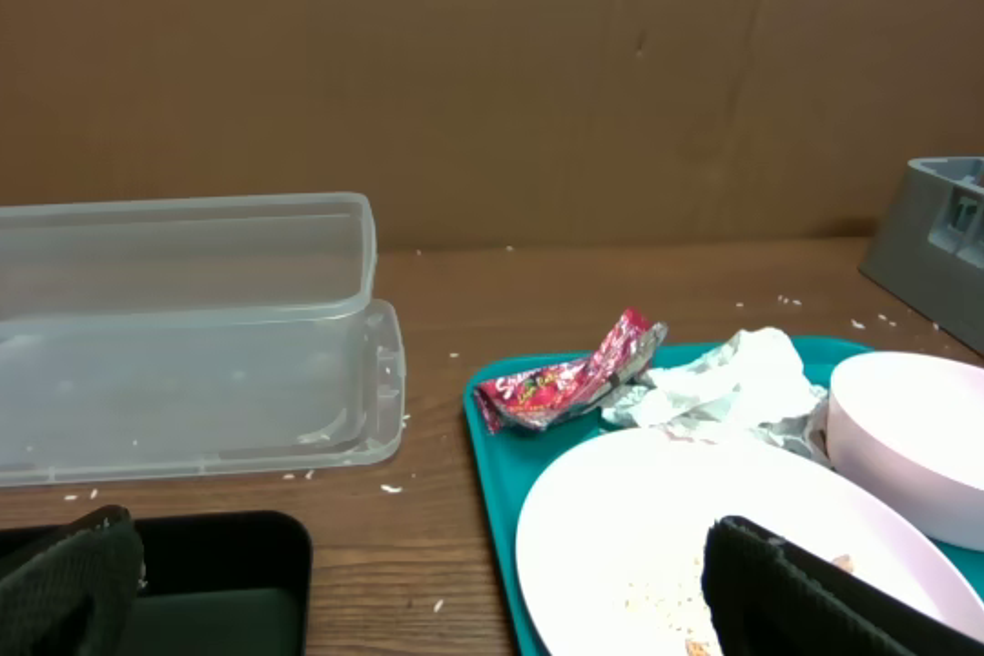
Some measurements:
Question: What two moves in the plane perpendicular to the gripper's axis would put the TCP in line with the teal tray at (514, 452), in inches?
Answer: 2.1 inches right, then 5.7 inches down

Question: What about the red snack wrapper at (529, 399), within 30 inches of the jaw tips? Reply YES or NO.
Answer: YES

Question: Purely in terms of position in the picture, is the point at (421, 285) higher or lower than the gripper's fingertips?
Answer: higher

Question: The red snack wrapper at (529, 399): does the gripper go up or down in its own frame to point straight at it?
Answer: down

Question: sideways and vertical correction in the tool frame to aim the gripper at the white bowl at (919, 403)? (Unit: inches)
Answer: 11.5 inches right, then 4.7 inches down

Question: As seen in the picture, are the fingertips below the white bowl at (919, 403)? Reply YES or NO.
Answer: YES

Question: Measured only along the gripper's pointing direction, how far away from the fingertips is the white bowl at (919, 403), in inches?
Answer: 8.7 inches

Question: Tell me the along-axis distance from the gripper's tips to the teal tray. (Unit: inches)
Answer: 8.3 inches

